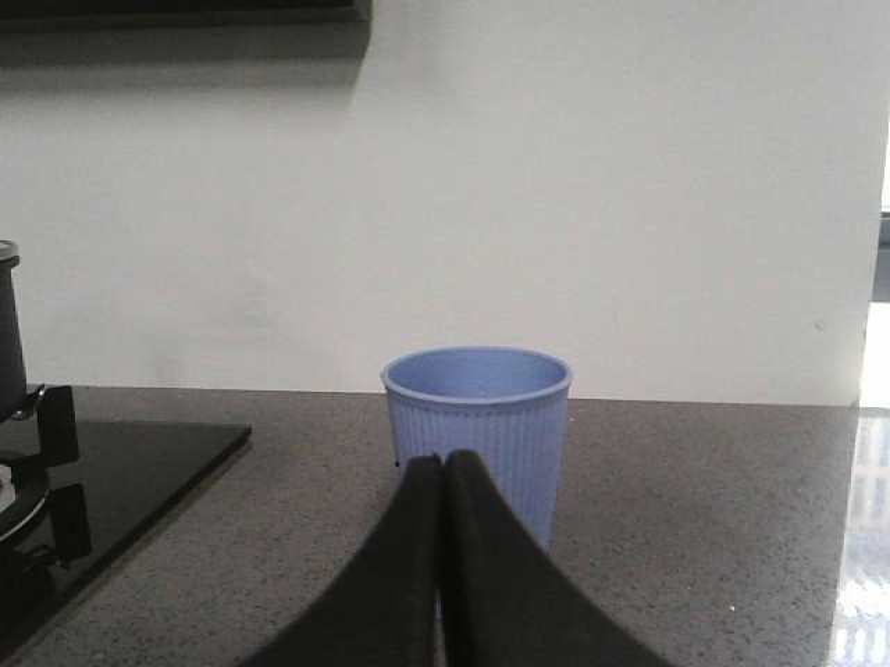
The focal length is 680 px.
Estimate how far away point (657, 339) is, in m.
0.572
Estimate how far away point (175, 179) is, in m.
0.595
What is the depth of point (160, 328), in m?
0.622
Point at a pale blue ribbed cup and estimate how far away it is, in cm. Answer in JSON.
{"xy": [495, 402], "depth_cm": 25.6}
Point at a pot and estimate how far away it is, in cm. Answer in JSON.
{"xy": [14, 389], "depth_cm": 37.6}
